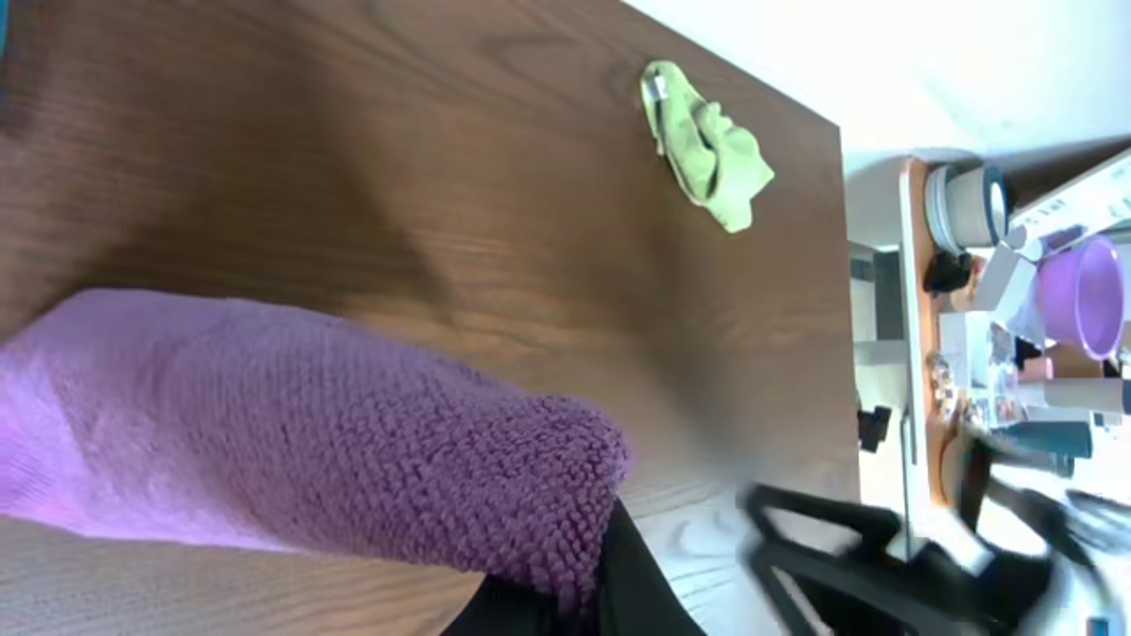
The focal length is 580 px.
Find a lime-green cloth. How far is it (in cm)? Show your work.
Position in the image: (720, 168)
Edges: (641, 93), (751, 195)
Span in the image = √((751 - 641)² + (195 - 93)²) = 150 px
Actual span ≈ 16.9 cm
Distance = focal length · actual span / span in the image = 580 · 16.9 / 150 = 65.3 cm
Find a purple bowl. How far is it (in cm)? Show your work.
Position in the image: (1082, 272)
Edges: (1080, 244), (1080, 347)
Span in the image = 347 - 244 = 103 px
Actual span ≈ 25.1 cm
Distance = focal length · actual span / span in the image = 580 · 25.1 / 103 = 141.3 cm
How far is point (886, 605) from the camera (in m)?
0.213
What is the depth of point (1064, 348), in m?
1.505
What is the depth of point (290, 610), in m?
0.336
